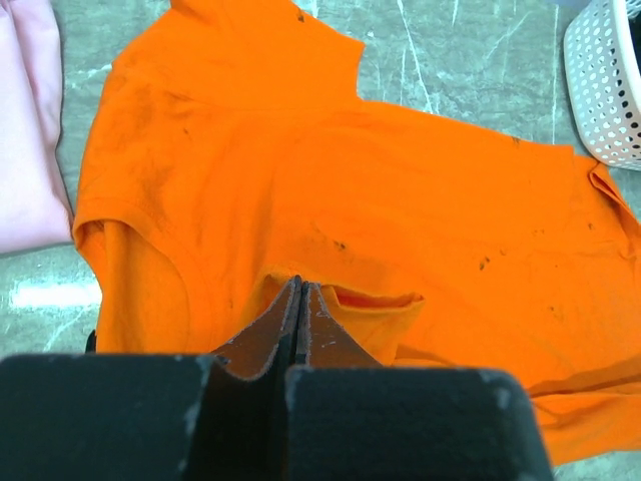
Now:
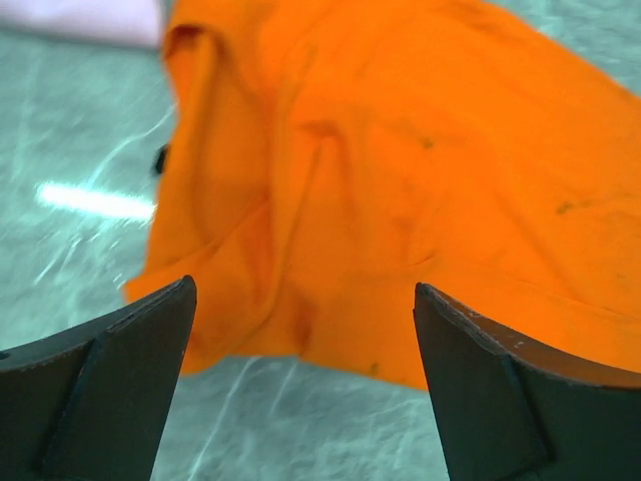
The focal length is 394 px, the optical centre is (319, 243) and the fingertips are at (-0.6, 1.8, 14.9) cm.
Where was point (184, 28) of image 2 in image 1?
[89, 221]
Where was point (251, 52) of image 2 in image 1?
[157, 218]
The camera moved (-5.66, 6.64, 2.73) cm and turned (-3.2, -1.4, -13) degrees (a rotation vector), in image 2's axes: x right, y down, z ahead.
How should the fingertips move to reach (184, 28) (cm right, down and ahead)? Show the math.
Same point in image 1: (89, 221)
Lens distortion: small
With the camera's turn undone = (89, 221) rotated by (3.2, 1.4, 13) degrees = (113, 150)
Shift in y = 150 − 28 = 122 px
Pixels from centre = 150 − 243 = -93 px
Depth = (focal length × move down − pixels from centre × move ahead) / shift = (394 × 6.64 − (-93) × 2.73) / 122 = (2616.16 − (-253.89)) / 122 = 2870.05 / 122 = 23.5 cm
Right of the camera ≈ -8.1 cm
Down from the camera ≈ -13.0 cm
Offset = (right, down, depth) − fingertips = (-8.1, -13.0, 23.5) − (-0.6, 1.8, 14.9) = (-7.5, -14.8, 8.6) cm
Is that point where the fingertips would close? no
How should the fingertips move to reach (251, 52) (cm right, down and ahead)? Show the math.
Same point in image 1: (157, 218)
Lens distortion: small
With the camera's turn undone = (157, 218) rotated by (3.2, 1.4, 13) degrees = (179, 162)
Shift in y = 162 − 52 = 110 px
Pixels from centre = 162 − 243 = -81 px
Depth = (focal length × move down − pixels from centre × move ahead) / shift = (394 × 6.64 − (-81) × 2.73) / 110 = (2616.16 − (-221.13)) / 110 = 2837.29 / 110 = 25.8 cm
Right of the camera = (x − centre x) × depth / focal length = (251 − 319) × 25.8 / 394 = -4.5 cm
Down from the camera = (y − centre y) × depth / focal length = (52 − 243) × 25.8 / 394 = -12.5 cm
Offset = (right, down, depth) − fingertips = (-4.5, -12.5, 25.8) − (-0.6, 1.8, 14.9) = (-3.9, -14.3, 10.9) cm
Is that point where the fingertips would close? no
